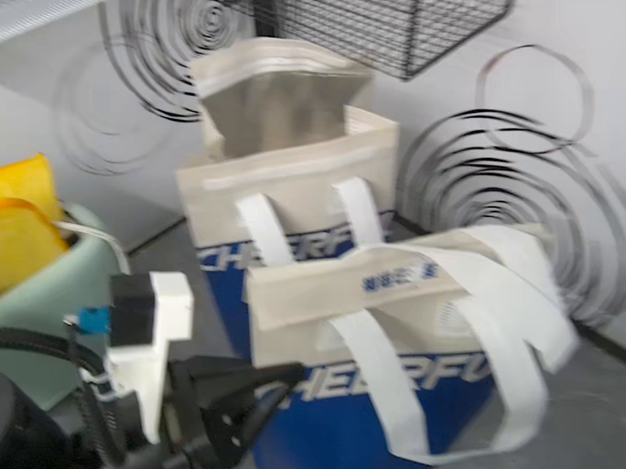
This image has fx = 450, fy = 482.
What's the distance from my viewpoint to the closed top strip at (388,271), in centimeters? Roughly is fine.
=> 28
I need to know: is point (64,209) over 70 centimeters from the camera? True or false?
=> False
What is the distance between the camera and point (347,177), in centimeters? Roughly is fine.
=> 41
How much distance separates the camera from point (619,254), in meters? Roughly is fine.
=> 0.56
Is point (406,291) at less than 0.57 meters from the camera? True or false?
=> True
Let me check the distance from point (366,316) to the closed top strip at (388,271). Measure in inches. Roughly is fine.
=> 1
